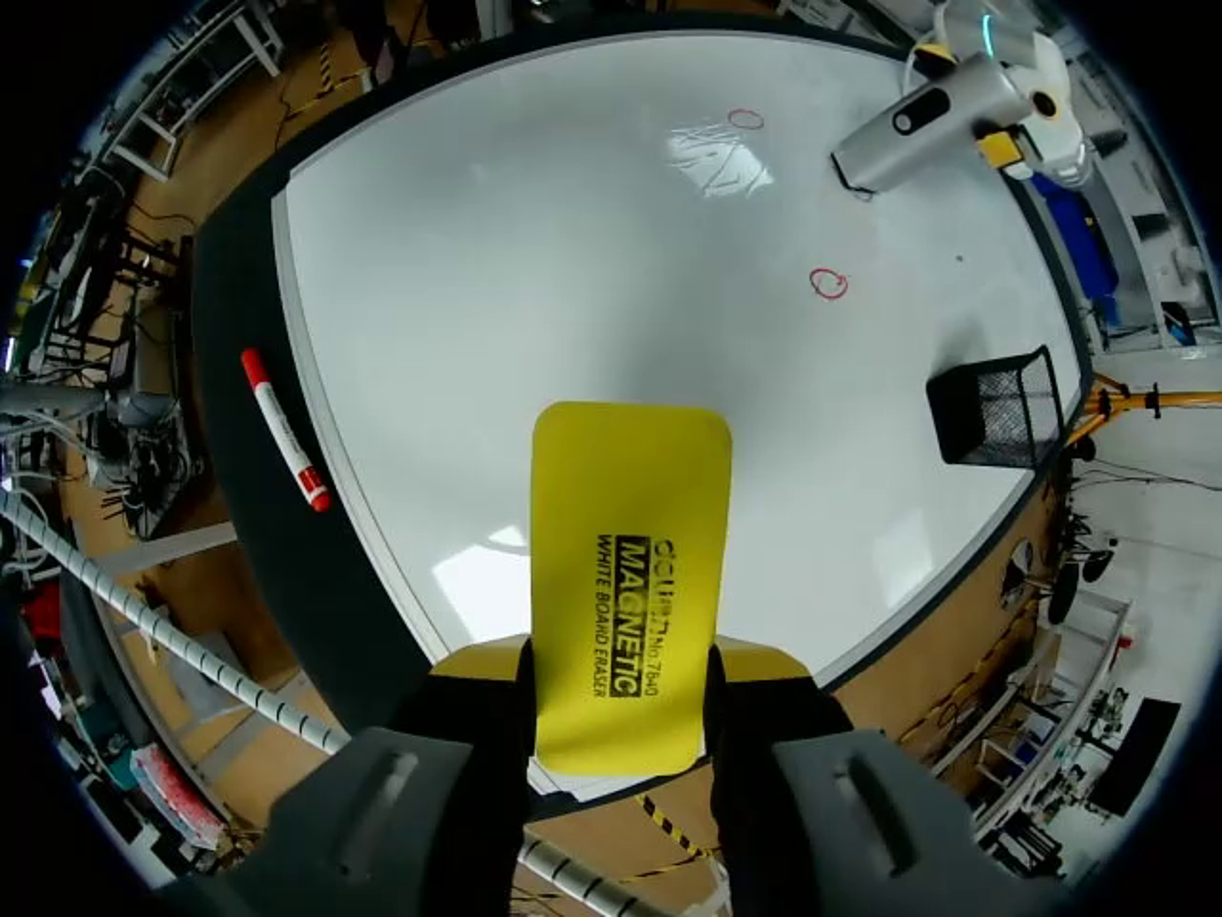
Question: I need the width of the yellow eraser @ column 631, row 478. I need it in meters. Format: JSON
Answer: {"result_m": 0.046}

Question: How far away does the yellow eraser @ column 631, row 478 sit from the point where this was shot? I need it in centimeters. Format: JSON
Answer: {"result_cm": 9.5}

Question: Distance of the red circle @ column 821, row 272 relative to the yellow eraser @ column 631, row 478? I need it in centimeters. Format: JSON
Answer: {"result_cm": 24.5}

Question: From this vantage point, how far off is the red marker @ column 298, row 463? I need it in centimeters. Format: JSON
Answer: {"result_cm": 20.4}

